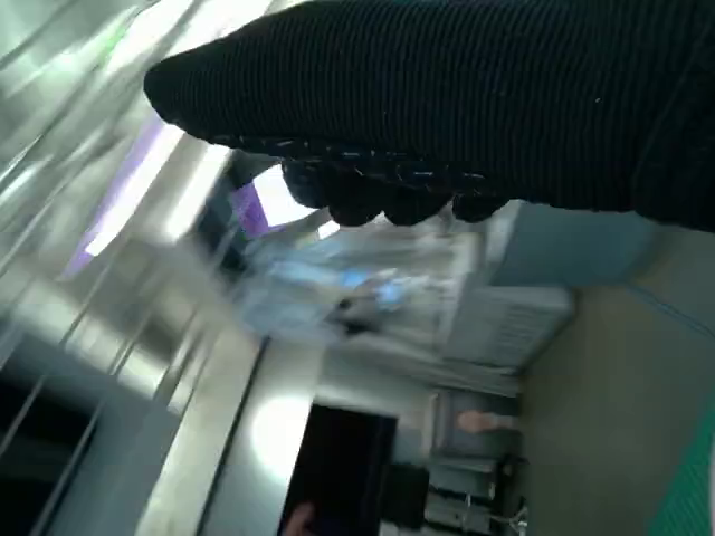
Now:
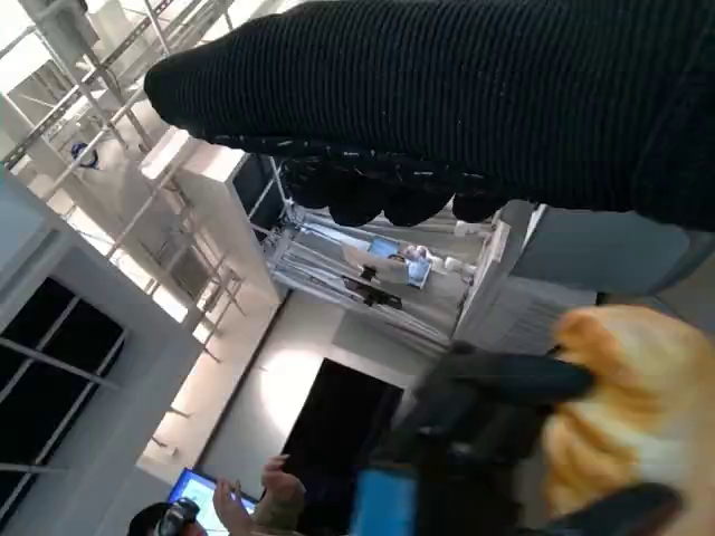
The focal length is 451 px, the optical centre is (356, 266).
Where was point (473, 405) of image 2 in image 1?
moved
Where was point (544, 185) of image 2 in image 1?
on the gripper
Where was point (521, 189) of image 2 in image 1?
on the gripper
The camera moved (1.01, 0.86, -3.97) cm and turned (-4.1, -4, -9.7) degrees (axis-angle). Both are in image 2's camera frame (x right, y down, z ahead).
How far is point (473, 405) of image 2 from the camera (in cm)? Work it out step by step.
In image 1: it moved, so can't triangulate
Depth ≈ 16.5 cm
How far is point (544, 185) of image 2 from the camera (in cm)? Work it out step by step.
In image 1: it moves with the camera, so can't triangulate
Depth ≈ 9.4 cm
